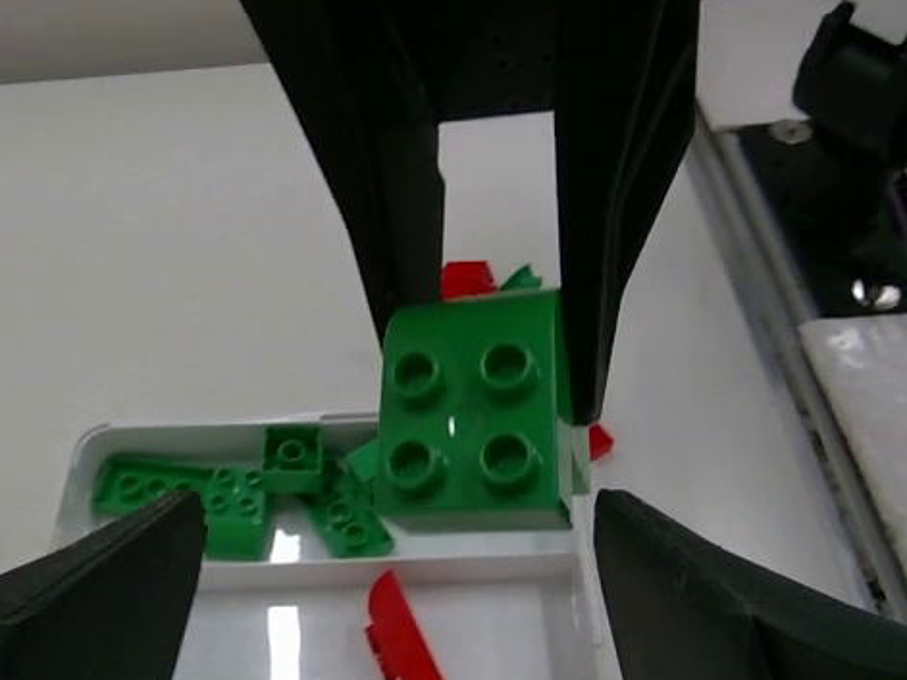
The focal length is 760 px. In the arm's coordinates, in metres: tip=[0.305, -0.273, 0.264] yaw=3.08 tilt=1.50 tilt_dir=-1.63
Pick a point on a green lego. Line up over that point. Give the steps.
Green lego: at (478, 434)
Spot straight below the gripper: (391, 507)
Offset right in the picture ≈ 0.017 m
Offset up in the picture ≈ -0.001 m
Picture right, in the arm's axes = (cos(yaw), sin(yaw)) = (cos(3.08), sin(3.08)) = (-0.998, 0.062)
Picture up, in the arm's axes = (-sin(yaw), cos(yaw)) = (-0.062, -0.998)
Move = offset right · picture right + offset up · picture up = 0.017 · (-0.998, 0.062) + (-0.001) · (-0.062, -0.998) = (-0.017, 0.002) m
New position = tip + move = (0.305, -0.273) + (-0.017, 0.002) = (0.288, -0.271) m
Length of the move = √((-0.017)² + 0.002²) = 0.017 m
Lined up before moving (within 0.02 m)? 0.017 < 0.02, so yes
